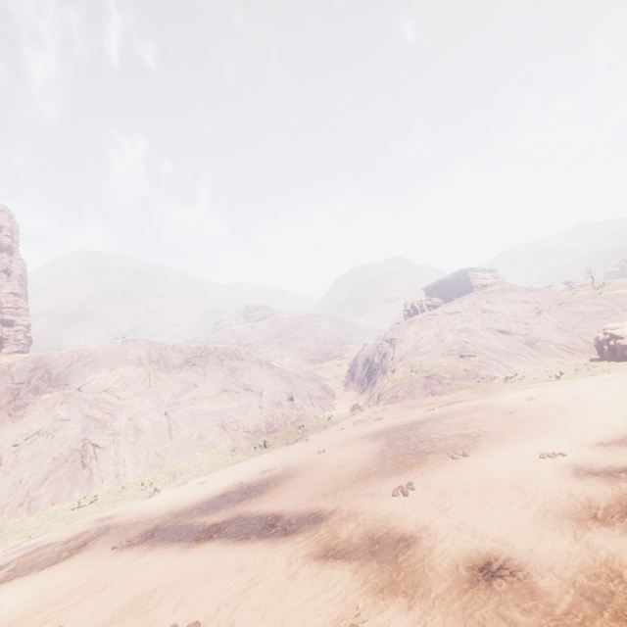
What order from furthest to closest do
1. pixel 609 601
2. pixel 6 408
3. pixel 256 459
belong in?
1. pixel 6 408
2. pixel 256 459
3. pixel 609 601

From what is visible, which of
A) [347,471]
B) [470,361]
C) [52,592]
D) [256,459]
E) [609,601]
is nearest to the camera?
[609,601]

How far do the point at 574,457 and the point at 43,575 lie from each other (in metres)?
13.9

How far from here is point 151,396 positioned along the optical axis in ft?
83.5

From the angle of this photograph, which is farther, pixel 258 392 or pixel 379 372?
pixel 379 372

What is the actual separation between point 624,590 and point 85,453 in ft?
85.2

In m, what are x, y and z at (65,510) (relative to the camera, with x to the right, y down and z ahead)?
(-13.12, 10.43, 16.56)

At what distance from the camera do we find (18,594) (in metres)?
7.75

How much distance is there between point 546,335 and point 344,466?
77.7 feet

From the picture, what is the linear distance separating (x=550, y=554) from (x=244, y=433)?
2213 cm

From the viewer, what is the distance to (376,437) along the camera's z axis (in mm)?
15062

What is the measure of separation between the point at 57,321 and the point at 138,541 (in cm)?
8976

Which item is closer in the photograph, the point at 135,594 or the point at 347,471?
the point at 135,594

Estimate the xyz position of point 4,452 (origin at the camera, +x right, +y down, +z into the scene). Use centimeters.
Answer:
(-2261, 1014, 2294)

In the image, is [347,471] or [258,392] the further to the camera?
[258,392]

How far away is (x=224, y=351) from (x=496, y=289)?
2860 cm

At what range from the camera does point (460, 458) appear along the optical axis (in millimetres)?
9102

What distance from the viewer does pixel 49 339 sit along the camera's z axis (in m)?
72.8

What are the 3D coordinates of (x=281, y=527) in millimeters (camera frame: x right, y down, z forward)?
(-768, 5164, 7562)

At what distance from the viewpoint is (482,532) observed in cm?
523

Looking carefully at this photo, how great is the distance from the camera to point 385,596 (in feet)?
14.3

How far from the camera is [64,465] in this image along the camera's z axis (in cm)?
1992

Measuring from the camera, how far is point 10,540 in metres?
13.7
